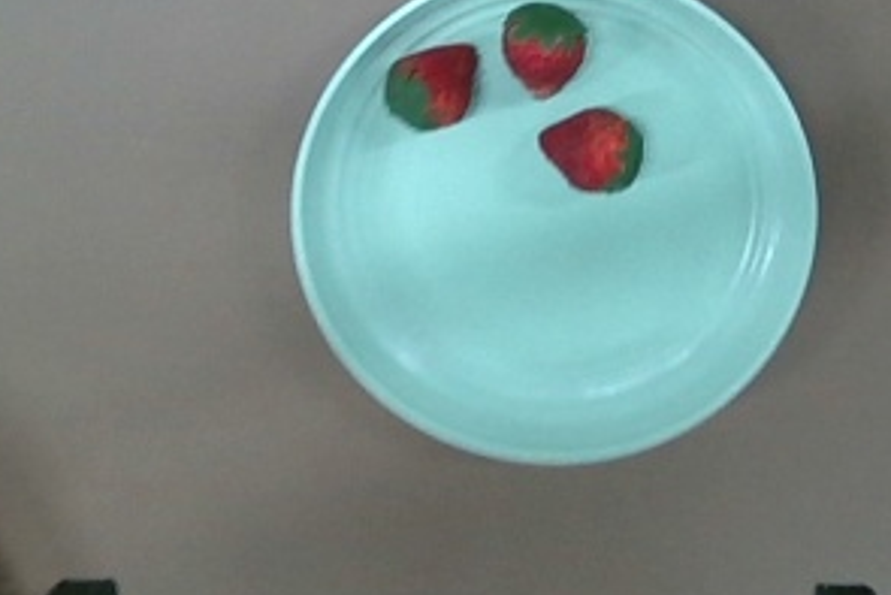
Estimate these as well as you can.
After exchanging the two side halves of this picture, would the right half contain the strawberry seen at (590, 146)?

no

If the robot must push one through a tight opening, which is the safer choice, the round pale mint-green shallow plate seen at (545, 321) or the strawberry seen at (590, 146)?

the strawberry

